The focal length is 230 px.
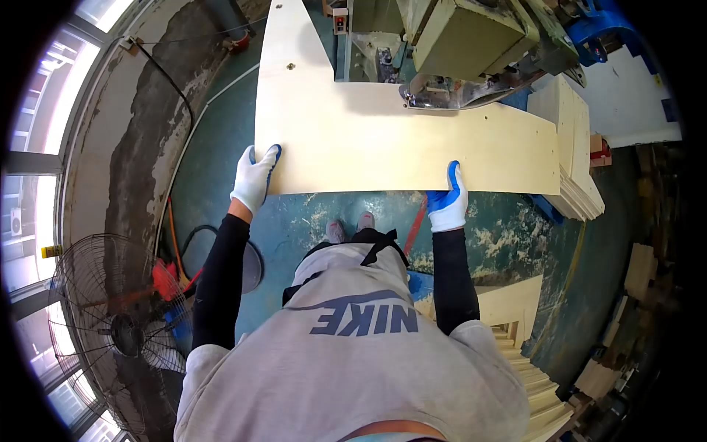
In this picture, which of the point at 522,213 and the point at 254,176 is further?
the point at 522,213

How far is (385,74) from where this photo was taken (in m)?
0.483

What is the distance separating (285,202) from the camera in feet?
4.547

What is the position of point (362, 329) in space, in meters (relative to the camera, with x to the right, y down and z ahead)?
(0.017, 0.134, 0.266)

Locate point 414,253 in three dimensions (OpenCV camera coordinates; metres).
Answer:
(0.419, 0.186, 1.405)

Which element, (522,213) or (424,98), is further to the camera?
(522,213)

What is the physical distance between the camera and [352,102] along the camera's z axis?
0.389 m

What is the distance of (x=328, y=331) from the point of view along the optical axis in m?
0.256

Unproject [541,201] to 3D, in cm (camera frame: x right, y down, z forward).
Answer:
(153.4, -18.3, 130.6)

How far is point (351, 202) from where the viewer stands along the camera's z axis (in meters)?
1.409

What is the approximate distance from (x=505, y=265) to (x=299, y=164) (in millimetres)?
1789

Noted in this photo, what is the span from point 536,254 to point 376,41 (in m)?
2.049

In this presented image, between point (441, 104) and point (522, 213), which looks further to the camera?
point (522, 213)

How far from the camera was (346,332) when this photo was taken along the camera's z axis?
0.258 metres

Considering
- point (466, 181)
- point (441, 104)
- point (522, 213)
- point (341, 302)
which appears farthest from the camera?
point (522, 213)

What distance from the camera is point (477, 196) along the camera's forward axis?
141.8 cm

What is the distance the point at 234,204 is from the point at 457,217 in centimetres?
41.2

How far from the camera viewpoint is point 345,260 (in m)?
0.556

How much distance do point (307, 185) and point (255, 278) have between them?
119.9cm

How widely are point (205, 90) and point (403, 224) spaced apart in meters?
1.801

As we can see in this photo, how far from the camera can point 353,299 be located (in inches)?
12.99

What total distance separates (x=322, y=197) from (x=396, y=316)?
1187mm

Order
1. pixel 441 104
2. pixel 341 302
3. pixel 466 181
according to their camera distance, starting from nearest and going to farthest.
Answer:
pixel 341 302, pixel 441 104, pixel 466 181
